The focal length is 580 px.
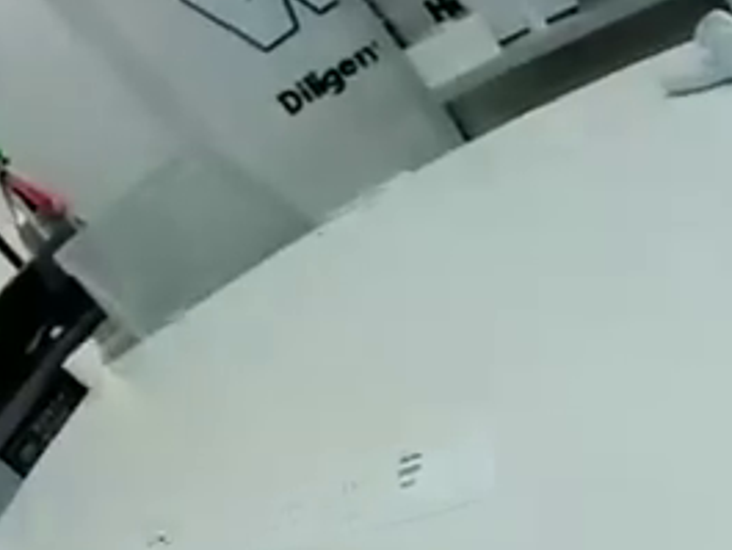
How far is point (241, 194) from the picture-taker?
1.256 m

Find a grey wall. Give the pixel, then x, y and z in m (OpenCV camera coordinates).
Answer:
(175, 81), at (-0.775, -0.886, 2.385)

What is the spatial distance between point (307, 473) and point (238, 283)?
0.603 m

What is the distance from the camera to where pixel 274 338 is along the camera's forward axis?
0.589 m

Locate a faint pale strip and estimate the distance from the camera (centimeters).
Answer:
(410,479), 28.5 centimeters

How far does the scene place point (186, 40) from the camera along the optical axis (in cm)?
232.1

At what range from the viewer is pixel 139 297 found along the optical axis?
106.3 centimetres

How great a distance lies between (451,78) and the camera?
1772mm

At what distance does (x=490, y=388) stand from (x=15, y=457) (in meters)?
2.160

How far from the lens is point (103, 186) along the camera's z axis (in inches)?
94.42

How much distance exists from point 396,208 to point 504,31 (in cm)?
145.1

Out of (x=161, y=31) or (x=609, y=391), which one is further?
(x=161, y=31)

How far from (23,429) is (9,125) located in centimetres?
140.4

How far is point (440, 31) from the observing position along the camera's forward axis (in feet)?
5.715

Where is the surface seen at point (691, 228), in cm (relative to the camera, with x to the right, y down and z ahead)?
(20.6, -4.3, 33.2)

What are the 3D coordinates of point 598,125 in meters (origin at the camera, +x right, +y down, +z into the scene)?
(0.248, -0.171, 0.583)

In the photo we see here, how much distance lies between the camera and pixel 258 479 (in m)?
0.368

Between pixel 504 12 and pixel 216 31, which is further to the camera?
pixel 216 31
